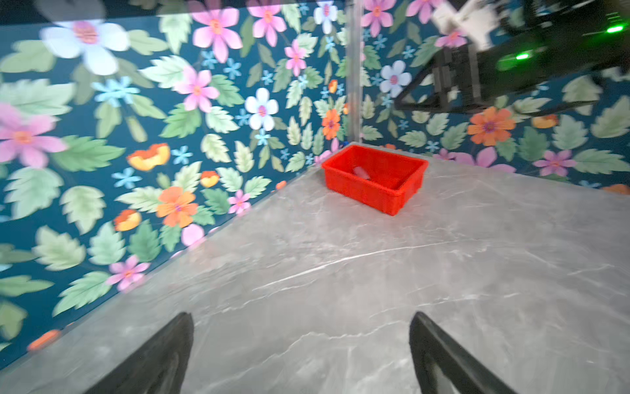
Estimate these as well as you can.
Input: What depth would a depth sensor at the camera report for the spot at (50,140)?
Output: 307 millimeters
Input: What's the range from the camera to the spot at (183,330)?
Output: 83 millimeters
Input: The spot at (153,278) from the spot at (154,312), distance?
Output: 77 millimeters
